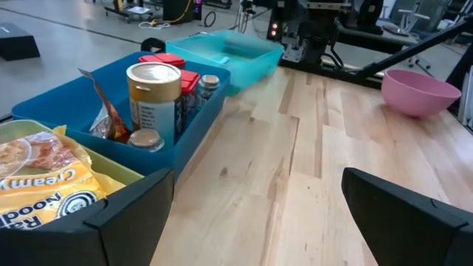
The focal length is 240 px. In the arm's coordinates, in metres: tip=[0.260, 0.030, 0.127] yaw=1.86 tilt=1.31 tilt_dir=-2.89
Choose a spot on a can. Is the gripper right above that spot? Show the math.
Can: pixel (153, 76)
Spot straight below the gripper: below the image
Error right in the image ~ -0.100 m
Error up in the image ~ 0.170 m
Image right, in the arm's axes = (cos(yaw), sin(yaw)) = (cos(1.86), sin(1.86)) = (-0.285, 0.958)
Image up, in the arm's axes = (-sin(yaw), cos(yaw)) = (-0.958, -0.285)
Move = error right * image right + error up * image up = -0.100 * (-0.285, 0.958) + 0.170 * (-0.958, -0.285) = (-0.134, -0.144) m
New position = tip + move = (0.260, 0.030) + (-0.134, -0.144) = (0.126, -0.114) m
Distance to move = sqrt((-0.134)**2 + (-0.144)**2) = 0.197 m
Lined up (within 0.02 m)? 0.197 >= 0.02, so no
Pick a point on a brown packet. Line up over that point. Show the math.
Brown packet: pixel (109, 128)
Spot straight below the gripper: below the image
Error right in the image ~ -0.131 m
Error up in the image ~ 0.118 m
Image right, in the arm's axes = (cos(yaw), sin(yaw)) = (cos(1.86), sin(1.86)) = (-0.285, 0.958)
Image up, in the arm's axes = (-sin(yaw), cos(yaw)) = (-0.958, -0.285)
Move = error right * image right + error up * image up = -0.131 * (-0.285, 0.958) + 0.118 * (-0.958, -0.285) = (-0.076, -0.159) m
New position = tip + move = (0.260, 0.030) + (-0.076, -0.159) = (0.184, -0.129) m
Distance to move = sqrt((-0.076)**2 + (-0.159)**2) = 0.176 m
Lined up already (within 0.02 m)? 0.176 >= 0.02, so no
